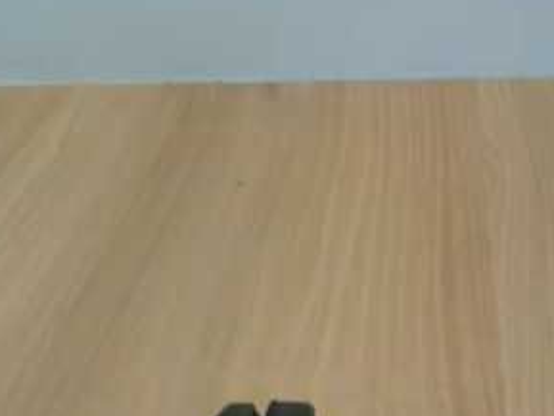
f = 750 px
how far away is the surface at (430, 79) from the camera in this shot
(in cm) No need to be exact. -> About 47 cm.
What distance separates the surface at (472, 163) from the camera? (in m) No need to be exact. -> About 0.39 m.
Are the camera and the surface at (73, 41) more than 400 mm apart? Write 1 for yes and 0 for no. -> 1
